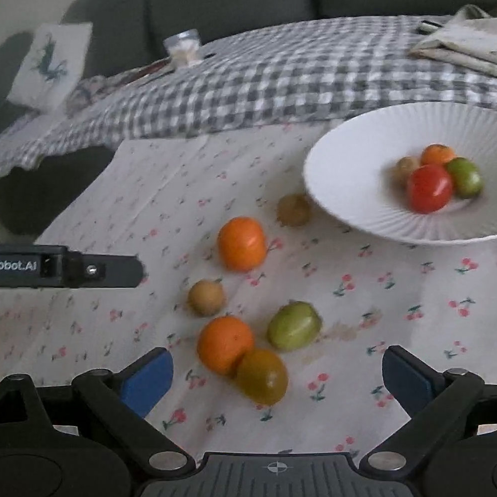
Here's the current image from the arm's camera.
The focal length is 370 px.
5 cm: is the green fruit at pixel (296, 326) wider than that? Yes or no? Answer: No
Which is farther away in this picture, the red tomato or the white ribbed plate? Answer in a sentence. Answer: Of the red tomato and the white ribbed plate, the more distant from the viewpoint is the white ribbed plate.
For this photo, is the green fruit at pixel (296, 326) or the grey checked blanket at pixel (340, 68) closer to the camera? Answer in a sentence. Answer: Depth-wise, of the green fruit at pixel (296, 326) and the grey checked blanket, the nearer is the green fruit.
